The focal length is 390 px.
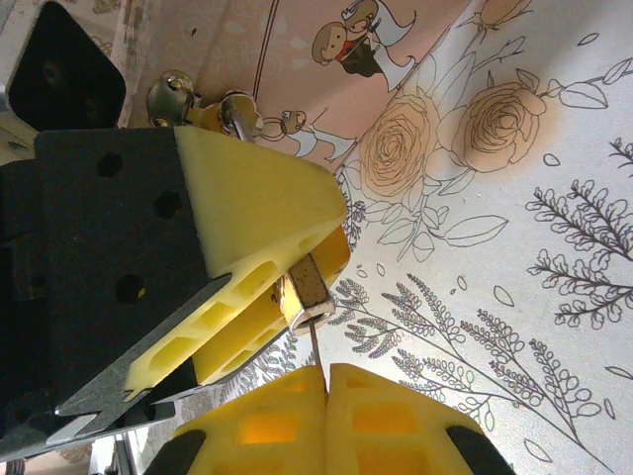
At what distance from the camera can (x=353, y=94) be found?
5.48 inches

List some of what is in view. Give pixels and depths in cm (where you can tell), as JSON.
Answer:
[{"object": "key", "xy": [315, 341]}, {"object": "padlock", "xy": [305, 282], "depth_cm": 8.6}]

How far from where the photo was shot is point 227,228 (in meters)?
0.064

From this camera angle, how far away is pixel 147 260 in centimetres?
6.2

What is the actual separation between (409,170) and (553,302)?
0.063 meters

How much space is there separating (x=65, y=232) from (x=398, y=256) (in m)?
0.100

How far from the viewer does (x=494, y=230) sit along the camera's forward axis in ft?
0.350

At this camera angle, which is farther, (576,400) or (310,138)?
(310,138)

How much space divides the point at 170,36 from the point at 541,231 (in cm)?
10.8

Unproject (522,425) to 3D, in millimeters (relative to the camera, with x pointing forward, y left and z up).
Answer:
(94, -50, -46)

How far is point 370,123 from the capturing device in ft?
0.508

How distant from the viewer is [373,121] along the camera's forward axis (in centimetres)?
15.4

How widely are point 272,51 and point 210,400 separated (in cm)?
22.5

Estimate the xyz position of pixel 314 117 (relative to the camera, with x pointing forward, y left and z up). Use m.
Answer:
(0.140, 0.002, 0.043)

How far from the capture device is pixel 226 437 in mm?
62

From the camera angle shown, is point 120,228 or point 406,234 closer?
point 120,228

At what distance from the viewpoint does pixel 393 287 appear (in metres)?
0.135

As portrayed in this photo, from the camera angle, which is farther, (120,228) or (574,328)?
(574,328)
